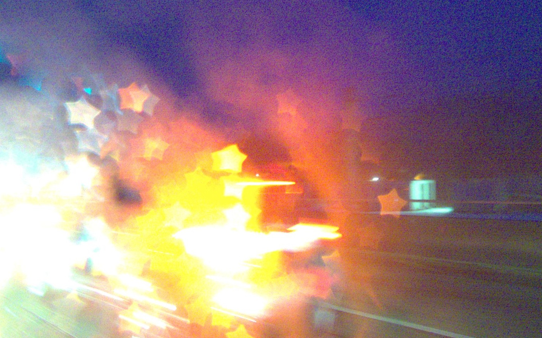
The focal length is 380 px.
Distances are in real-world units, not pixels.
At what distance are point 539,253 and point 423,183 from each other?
33.9 metres

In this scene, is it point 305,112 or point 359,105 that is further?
point 359,105

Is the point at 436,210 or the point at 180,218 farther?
the point at 436,210

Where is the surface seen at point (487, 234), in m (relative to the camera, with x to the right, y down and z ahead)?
(3.75, 1.10, 6.64)

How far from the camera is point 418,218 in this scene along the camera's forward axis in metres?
7.37

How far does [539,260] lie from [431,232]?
1671 millimetres

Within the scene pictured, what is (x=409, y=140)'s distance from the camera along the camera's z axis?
46907mm

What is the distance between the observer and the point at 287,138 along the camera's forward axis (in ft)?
211

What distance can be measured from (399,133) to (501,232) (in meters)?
42.0

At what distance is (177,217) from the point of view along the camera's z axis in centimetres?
458

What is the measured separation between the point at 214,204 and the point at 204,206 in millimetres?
80

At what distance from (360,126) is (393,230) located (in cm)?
815

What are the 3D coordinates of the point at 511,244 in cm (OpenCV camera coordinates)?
(399, 123, 638)

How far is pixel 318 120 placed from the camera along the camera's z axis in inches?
503

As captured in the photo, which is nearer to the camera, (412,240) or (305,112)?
(412,240)

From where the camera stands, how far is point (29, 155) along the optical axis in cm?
5860

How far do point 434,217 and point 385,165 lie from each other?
3958 centimetres

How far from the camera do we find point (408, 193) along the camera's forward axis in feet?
119

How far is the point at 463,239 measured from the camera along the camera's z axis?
6871mm

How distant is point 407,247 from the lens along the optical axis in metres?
7.39

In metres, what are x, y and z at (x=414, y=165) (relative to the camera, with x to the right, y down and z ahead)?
(17.45, -0.34, 46.40)

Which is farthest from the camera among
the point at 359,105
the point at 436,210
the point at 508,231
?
the point at 359,105

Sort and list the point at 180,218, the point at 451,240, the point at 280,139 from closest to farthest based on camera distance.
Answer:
the point at 180,218 < the point at 451,240 < the point at 280,139
